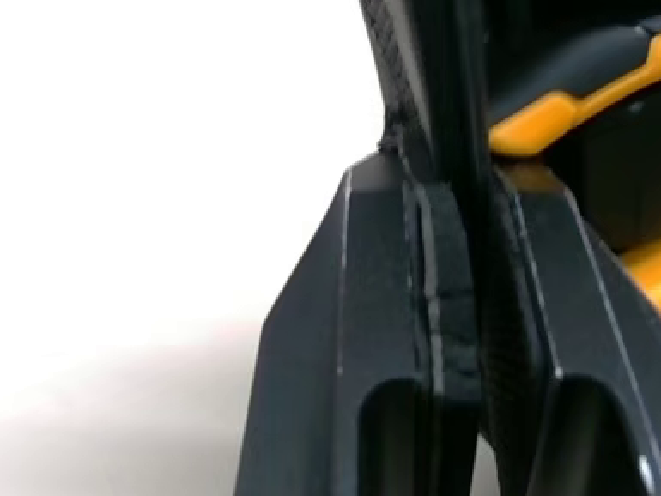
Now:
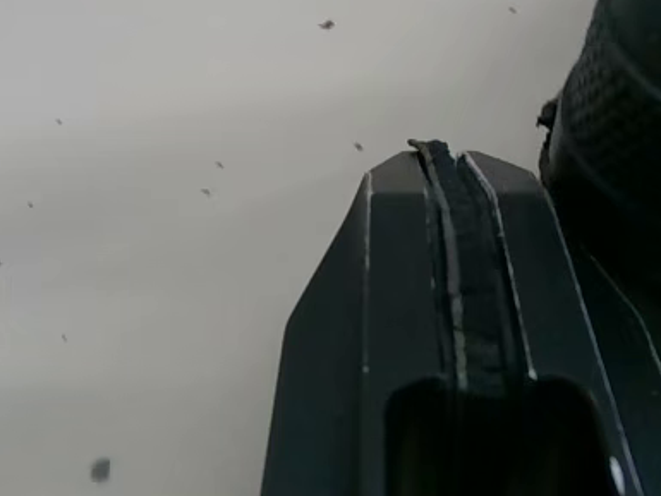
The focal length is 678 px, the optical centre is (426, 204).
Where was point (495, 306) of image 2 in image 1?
on the gripper
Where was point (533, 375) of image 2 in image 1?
on the gripper
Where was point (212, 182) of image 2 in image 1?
hidden
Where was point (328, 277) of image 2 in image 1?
on the gripper
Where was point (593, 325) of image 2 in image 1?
on the gripper
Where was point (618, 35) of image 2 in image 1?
moved
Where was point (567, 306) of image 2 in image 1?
on the gripper
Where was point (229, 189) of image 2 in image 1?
hidden
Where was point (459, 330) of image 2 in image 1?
on the gripper
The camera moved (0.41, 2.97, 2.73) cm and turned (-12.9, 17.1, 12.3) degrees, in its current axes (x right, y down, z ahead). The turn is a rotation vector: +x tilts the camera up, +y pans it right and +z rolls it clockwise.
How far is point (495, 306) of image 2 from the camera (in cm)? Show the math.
In image 1: it moves with the camera, so can't triangulate
Estimated depth ≈ 6.2 cm
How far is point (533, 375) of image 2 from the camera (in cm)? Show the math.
In image 1: it moves with the camera, so can't triangulate
Estimated depth ≈ 5.6 cm
